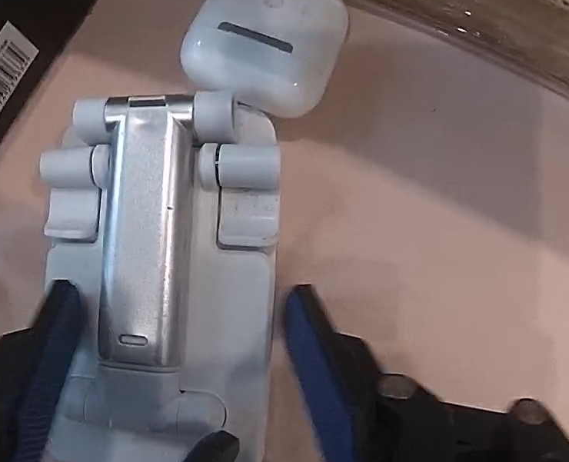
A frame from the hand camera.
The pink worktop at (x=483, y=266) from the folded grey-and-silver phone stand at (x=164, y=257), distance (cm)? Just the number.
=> 9.8
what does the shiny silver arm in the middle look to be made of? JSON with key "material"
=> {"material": "metal"}
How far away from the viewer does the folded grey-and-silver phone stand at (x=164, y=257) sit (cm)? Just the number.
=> 12.2
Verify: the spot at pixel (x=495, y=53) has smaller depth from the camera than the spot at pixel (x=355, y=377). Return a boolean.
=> false
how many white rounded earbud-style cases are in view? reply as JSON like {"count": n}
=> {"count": 1}
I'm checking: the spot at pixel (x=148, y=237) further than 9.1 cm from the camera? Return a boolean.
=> true
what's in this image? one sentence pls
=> A folded phone stand lies on a pinkish surface between dark blue-and-black gripper fingers, with a small white rounded case next to it.
